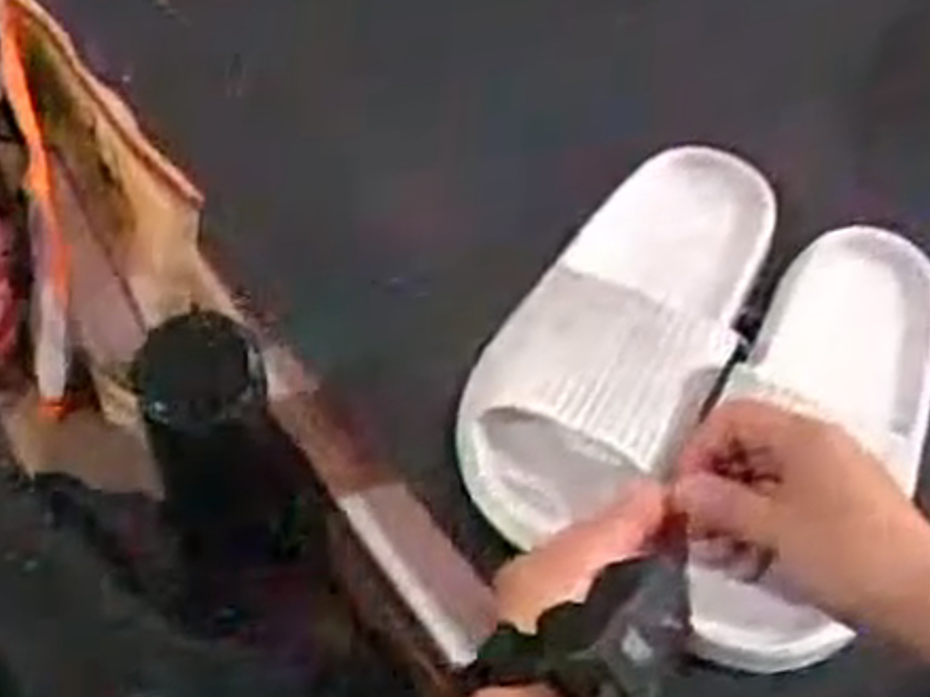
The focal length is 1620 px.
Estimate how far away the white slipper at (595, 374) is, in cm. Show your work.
Opposite edges: (759, 171), (485, 520)
Actual span across the line of sight ≈ 22.9 cm
Apparent span = √((759 - 485)² + (520 - 171)²) = 444 px
Distance = focal length × actual span / apparent span = 1620 × 22.9 / 444 = 83.6 cm
